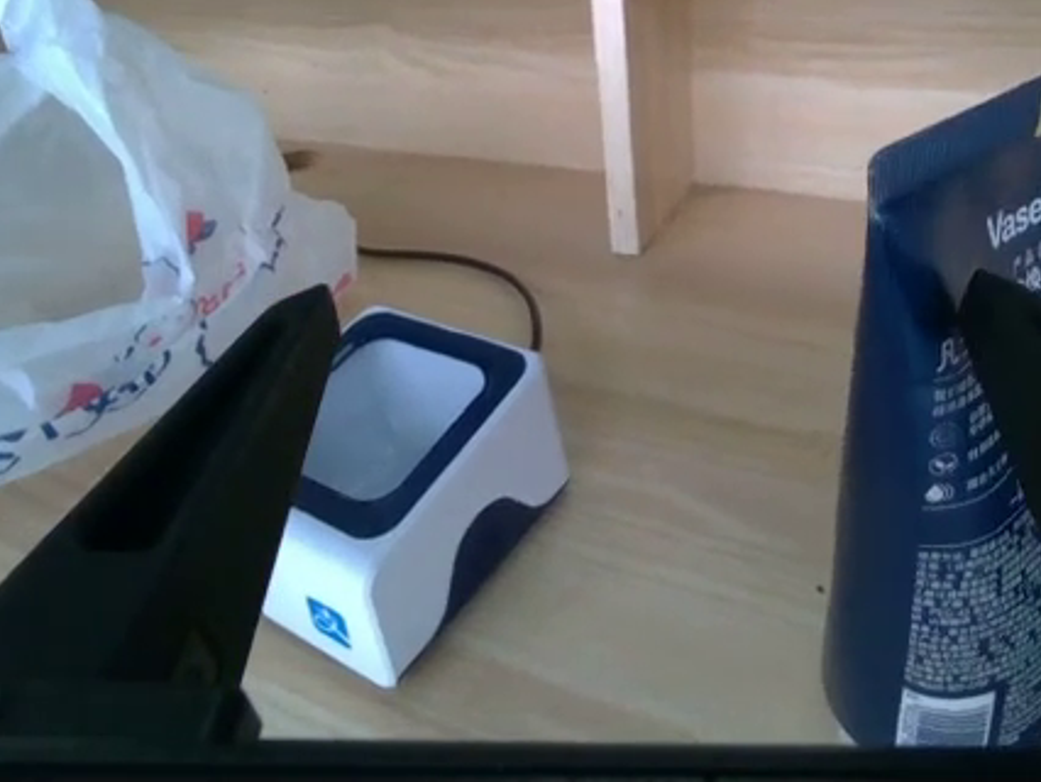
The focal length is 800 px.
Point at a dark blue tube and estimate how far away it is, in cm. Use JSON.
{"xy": [1027, 191], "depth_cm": 11.7}
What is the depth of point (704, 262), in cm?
44.6
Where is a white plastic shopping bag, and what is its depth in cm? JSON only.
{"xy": [67, 228], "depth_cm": 47.9}
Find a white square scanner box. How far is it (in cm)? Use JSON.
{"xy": [436, 467], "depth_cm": 25.6}
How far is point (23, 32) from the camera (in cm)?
32.7
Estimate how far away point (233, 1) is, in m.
0.63
